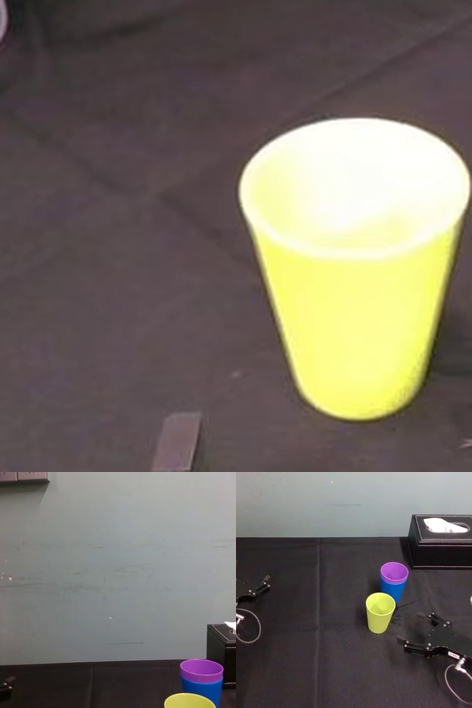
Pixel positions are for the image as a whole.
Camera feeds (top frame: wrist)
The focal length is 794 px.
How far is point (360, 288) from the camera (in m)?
0.21
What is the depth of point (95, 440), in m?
0.26
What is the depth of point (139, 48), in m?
0.47
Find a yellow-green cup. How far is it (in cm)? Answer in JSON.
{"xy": [354, 266], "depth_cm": 20.1}
